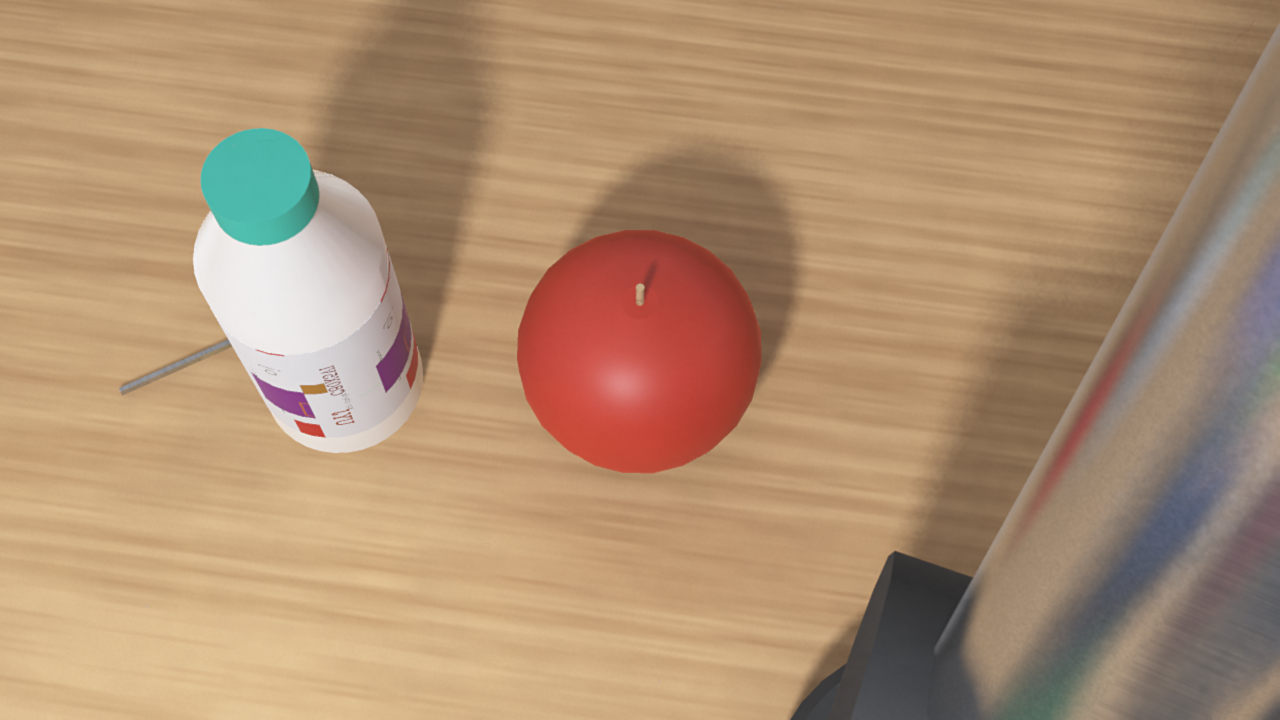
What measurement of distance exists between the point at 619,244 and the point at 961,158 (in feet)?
0.54

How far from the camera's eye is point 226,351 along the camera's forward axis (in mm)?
551

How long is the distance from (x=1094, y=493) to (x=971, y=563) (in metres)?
0.28

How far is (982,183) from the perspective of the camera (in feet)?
1.91

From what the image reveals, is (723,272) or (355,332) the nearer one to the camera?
(355,332)

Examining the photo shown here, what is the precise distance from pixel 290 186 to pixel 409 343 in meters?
0.11

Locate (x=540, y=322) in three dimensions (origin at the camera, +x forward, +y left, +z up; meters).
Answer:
(0.487, 0.032, 0.012)

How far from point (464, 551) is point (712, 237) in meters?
0.15

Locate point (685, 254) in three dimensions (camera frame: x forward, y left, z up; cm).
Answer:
(49.1, -1.5, 3.4)

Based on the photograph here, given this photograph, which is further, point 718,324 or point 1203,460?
point 718,324

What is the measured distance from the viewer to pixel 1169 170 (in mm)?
584

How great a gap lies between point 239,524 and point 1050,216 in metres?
0.32

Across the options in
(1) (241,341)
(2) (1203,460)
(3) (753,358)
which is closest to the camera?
(2) (1203,460)

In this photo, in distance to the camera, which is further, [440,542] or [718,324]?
[440,542]

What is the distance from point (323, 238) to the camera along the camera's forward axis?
434 mm

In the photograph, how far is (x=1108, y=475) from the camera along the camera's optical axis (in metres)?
0.24

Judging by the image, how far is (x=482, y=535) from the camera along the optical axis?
524mm

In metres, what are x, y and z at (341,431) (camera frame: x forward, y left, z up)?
(0.517, 0.101, -0.024)

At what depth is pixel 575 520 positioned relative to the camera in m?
0.53

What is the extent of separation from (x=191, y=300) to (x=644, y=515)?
185 millimetres

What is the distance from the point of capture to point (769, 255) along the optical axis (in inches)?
22.37

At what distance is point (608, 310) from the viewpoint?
47.6 cm

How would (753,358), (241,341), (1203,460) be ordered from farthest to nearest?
(753,358)
(241,341)
(1203,460)
